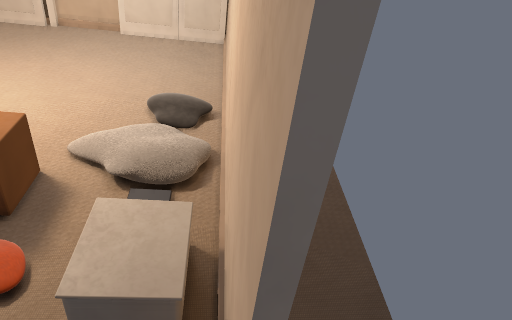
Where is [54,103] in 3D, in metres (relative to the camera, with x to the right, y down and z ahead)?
(-1.820, -0.510, 3.414)

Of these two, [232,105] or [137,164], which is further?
[137,164]

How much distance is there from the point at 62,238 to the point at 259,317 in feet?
5.803

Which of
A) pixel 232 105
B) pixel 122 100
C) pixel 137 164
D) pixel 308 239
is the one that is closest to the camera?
pixel 308 239

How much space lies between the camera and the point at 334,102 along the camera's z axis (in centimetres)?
53.1

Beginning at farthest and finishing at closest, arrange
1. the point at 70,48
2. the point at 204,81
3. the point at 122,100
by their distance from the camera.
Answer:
the point at 70,48 > the point at 204,81 > the point at 122,100

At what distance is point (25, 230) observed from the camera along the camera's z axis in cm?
219.9

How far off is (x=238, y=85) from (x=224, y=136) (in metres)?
1.339

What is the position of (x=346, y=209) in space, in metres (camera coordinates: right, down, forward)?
(0.646, 0.353, 2.698)

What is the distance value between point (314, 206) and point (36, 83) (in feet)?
12.678

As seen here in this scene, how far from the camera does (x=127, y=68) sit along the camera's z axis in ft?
13.871

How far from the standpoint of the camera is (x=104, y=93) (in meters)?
3.683

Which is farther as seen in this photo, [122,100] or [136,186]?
[122,100]

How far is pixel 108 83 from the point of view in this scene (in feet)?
12.694

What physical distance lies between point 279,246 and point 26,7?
5.528m

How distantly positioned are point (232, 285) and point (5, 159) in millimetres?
1620

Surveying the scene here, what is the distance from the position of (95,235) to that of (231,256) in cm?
72.1

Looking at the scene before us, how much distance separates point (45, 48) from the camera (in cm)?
441.1

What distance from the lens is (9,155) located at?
221.6 cm

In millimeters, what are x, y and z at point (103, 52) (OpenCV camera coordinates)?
(-1824, -1286, 4522)

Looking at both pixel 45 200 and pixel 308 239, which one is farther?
pixel 45 200

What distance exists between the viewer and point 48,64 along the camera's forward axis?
4067 millimetres

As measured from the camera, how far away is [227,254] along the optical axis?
185.0cm
